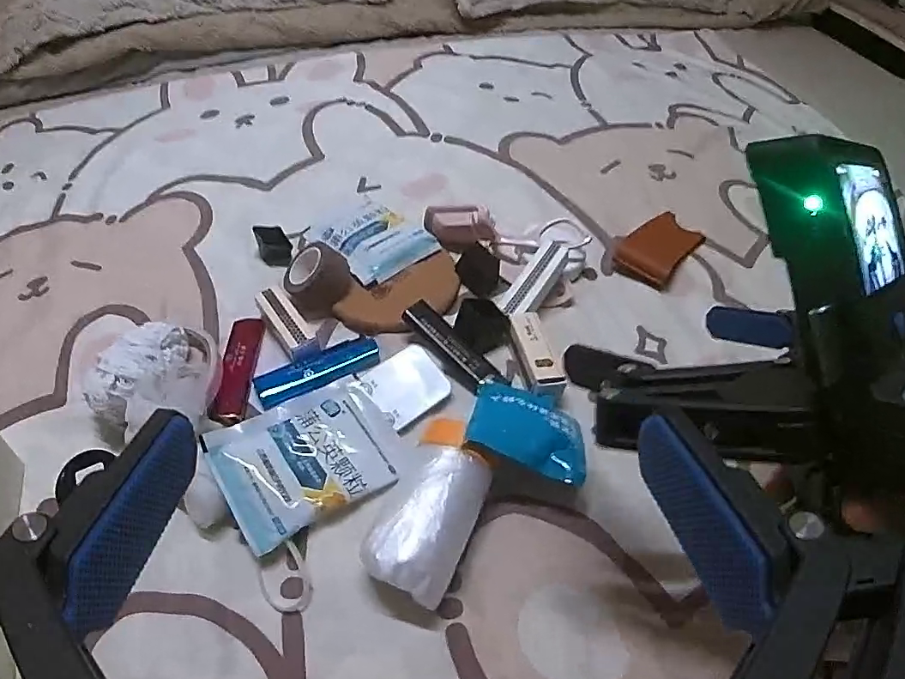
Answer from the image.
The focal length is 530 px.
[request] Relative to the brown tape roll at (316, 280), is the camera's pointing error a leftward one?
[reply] no
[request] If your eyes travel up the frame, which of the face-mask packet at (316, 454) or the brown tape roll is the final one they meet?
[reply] the brown tape roll
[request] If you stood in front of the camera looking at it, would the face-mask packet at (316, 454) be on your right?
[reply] yes
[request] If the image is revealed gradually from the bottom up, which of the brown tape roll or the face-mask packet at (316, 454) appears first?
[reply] the face-mask packet
